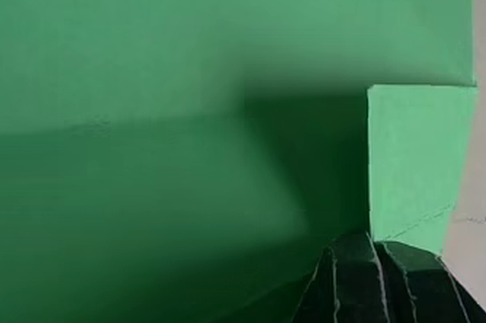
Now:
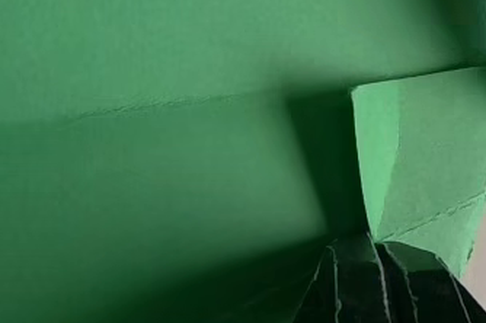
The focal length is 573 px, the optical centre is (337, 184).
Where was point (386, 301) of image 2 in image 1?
on the gripper
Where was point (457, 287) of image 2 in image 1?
on the gripper
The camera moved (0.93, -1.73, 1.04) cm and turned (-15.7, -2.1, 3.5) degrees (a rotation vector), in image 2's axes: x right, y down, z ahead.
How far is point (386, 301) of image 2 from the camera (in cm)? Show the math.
In image 1: it moves with the camera, so can't triangulate
Depth ≈ 7.3 cm
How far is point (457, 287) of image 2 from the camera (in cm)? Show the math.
In image 1: it moves with the camera, so can't triangulate
Depth ≈ 7.9 cm
